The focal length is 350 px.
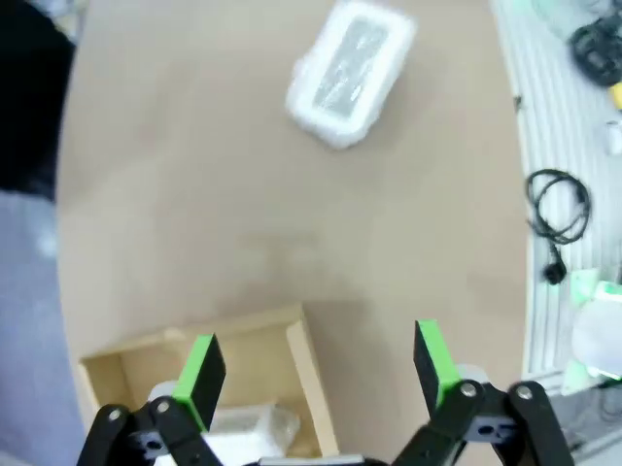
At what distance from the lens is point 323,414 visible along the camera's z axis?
28.4cm

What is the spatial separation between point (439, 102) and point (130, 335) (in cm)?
46.3

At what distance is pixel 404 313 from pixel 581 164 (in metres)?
0.47

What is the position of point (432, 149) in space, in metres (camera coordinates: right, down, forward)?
(0.135, -0.101, 0.378)

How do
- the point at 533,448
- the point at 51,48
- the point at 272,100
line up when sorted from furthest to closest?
the point at 51,48, the point at 272,100, the point at 533,448

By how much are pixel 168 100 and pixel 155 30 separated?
4.43 inches

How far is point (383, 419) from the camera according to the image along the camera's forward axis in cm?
37.7

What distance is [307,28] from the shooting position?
37.5 cm

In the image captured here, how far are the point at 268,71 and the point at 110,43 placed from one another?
239mm

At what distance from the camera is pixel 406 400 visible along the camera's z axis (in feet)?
1.24

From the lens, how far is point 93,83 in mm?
376

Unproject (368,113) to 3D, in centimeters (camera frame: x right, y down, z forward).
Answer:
(5.3, -12.0, 32.1)

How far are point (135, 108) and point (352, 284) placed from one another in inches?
13.21

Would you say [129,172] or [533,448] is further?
[129,172]

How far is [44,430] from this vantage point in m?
1.28

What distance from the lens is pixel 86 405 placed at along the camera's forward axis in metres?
0.38

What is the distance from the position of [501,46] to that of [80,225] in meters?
0.60

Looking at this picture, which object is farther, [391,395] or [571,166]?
[571,166]

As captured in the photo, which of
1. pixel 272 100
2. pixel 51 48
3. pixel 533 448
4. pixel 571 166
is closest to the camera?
pixel 533 448

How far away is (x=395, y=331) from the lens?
0.38m

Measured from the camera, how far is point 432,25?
0.38m

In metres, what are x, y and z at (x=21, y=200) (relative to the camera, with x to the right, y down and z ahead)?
(-1.420, -0.186, 1.291)

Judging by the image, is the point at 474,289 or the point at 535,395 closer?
the point at 535,395
